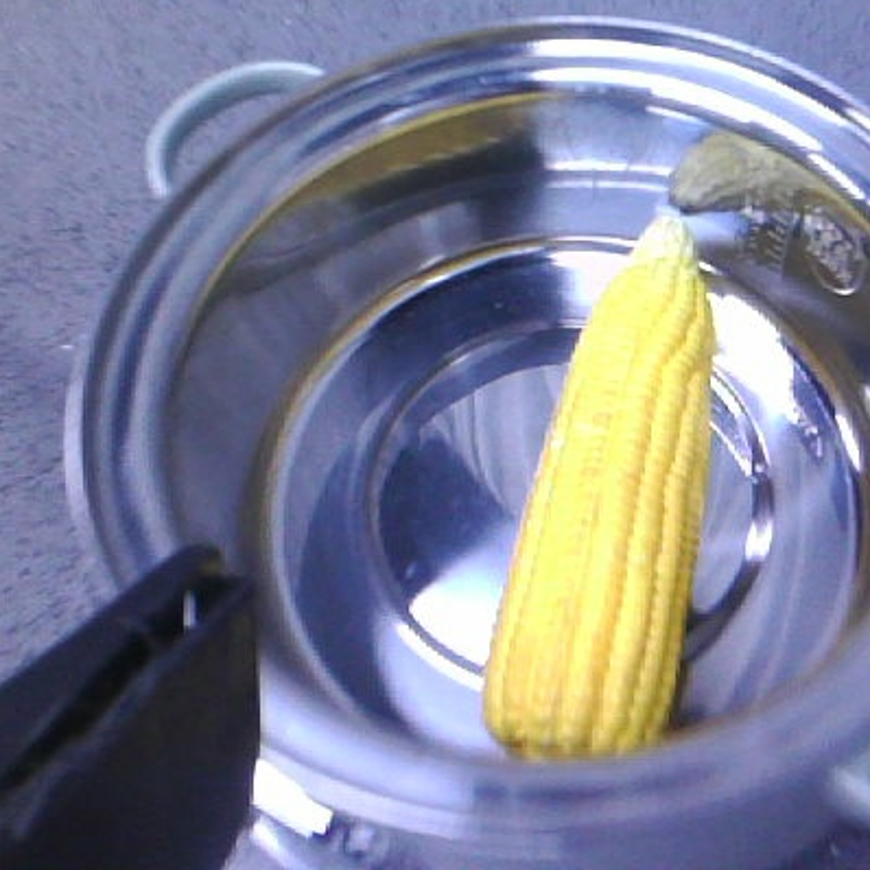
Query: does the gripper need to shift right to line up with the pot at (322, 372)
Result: no
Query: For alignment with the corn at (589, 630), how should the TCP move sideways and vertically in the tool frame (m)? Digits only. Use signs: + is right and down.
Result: [+0.005, +0.078]
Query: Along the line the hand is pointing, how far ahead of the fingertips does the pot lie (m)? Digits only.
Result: 0.228
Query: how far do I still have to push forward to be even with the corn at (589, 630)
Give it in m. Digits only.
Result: 0.102
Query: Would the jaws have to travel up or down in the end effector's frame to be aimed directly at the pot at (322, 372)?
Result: down
